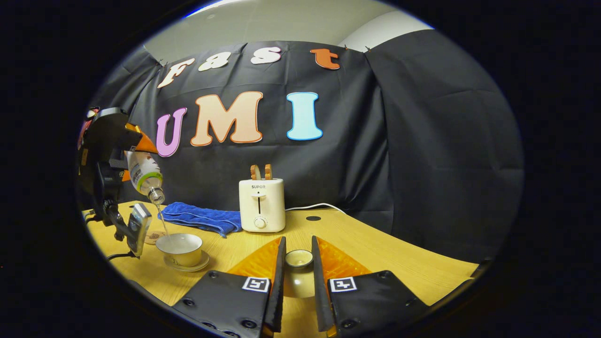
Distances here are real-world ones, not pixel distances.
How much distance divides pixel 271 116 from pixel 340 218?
629 mm

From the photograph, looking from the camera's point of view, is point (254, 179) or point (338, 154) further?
point (338, 154)

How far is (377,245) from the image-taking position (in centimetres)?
27.6

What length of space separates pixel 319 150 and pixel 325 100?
0.329 m

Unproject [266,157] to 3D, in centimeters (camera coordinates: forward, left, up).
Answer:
(72.0, 16.0, 8.2)

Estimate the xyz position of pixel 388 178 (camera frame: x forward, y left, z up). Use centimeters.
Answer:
(67.7, -45.8, -3.7)

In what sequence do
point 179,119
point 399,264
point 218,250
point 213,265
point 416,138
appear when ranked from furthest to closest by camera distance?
point 179,119 → point 416,138 → point 218,250 → point 213,265 → point 399,264

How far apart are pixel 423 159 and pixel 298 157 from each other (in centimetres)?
58.0

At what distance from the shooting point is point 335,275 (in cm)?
7.3

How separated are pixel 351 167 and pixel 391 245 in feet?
1.599

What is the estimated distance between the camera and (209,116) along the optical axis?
64.9cm

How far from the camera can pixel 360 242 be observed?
310 mm

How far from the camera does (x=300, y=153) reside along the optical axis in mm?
713

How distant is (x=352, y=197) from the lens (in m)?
0.692

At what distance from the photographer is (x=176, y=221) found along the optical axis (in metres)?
0.363

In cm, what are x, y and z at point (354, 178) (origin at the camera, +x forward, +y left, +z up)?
(68.3, -26.2, -3.5)

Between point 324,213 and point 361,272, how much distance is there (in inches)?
22.50

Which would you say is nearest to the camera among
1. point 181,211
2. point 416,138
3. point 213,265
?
point 213,265

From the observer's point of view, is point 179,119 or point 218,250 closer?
point 218,250

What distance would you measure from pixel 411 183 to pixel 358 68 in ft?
2.795

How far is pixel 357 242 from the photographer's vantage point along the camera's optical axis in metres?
0.311

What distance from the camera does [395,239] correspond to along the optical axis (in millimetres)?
288

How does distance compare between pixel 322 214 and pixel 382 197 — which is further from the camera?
pixel 382 197
